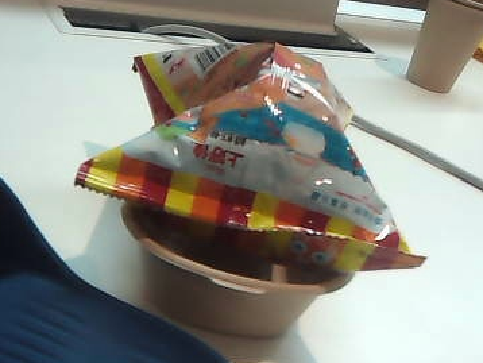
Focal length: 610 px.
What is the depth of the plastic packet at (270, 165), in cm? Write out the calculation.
Real size: about 9.0 cm
Edge pixels: (237, 246), (315, 61)
Size in pixels = sqrt((315 - 237)^2 + (246 - 61)^2) = 201 px
Depth = focal length * real size / size in pixels = 610 * 9.0 / 201 = 27.3 cm
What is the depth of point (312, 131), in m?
0.255
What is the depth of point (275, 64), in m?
0.266
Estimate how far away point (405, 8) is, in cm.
90.0
